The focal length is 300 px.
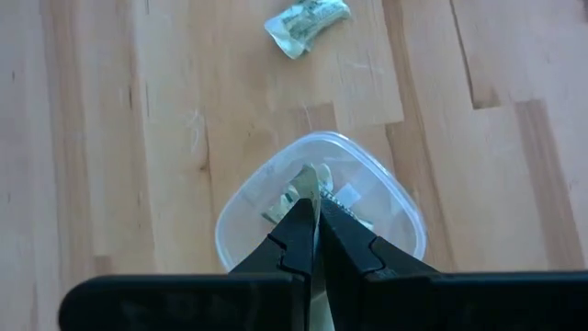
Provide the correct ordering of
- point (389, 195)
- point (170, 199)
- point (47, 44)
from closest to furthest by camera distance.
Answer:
point (389, 195) → point (170, 199) → point (47, 44)

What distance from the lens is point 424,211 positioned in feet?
0.609

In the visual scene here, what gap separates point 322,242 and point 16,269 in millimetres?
238

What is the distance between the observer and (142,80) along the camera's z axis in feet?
0.698

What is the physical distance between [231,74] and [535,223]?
0.214 m

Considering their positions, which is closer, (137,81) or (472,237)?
(472,237)

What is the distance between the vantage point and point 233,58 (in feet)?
0.681

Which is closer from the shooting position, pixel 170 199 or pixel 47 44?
pixel 170 199

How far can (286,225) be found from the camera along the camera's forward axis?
8.2 cm

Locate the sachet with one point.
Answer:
(309, 182)

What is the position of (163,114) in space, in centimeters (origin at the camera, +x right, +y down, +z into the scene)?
(-9.0, -3.5, 20.9)

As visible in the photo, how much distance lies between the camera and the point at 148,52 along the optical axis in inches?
8.44

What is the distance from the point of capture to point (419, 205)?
18.6 centimetres

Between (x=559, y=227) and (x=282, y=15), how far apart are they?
0.212 meters

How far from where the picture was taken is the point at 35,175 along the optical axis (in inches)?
8.40

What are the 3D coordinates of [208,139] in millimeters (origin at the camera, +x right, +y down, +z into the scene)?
(-57, -17, 204)

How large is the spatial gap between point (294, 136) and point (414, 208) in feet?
0.289

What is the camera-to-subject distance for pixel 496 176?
0.602ft
